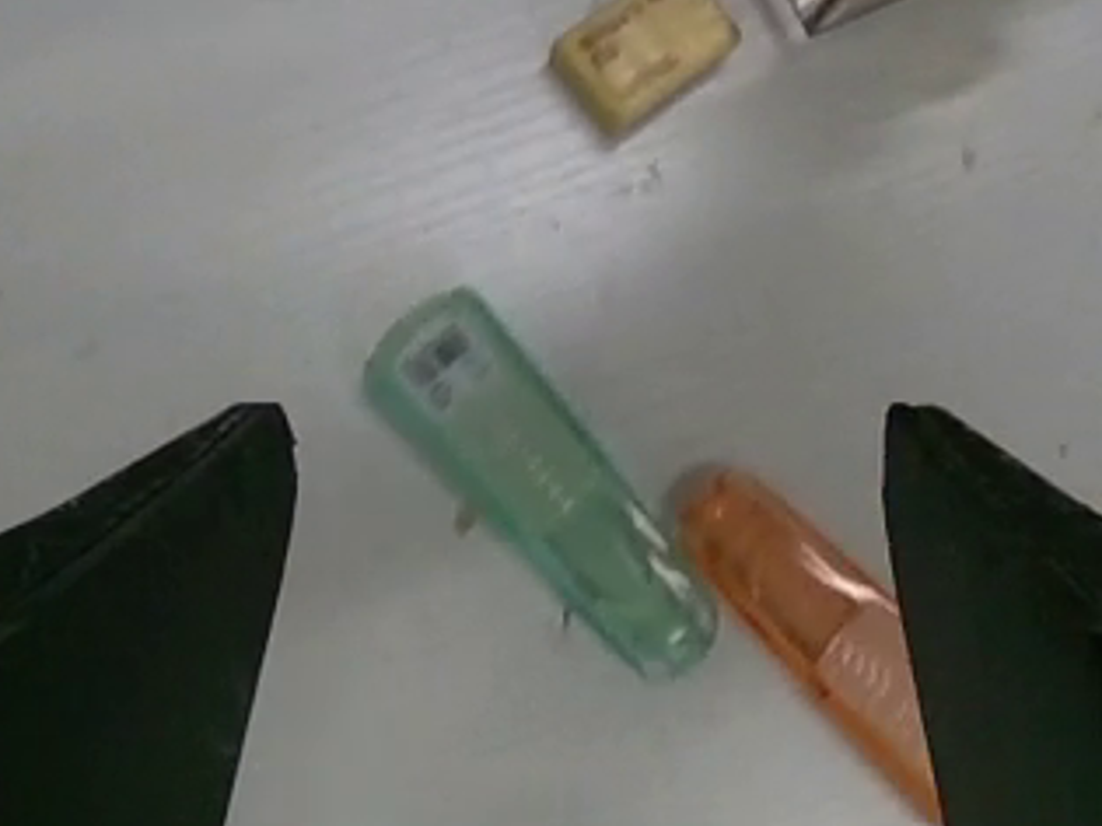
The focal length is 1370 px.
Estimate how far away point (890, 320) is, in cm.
28.4
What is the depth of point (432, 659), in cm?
25.9
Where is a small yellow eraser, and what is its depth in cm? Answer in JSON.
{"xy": [662, 36], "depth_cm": 27.4}
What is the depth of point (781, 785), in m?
0.264
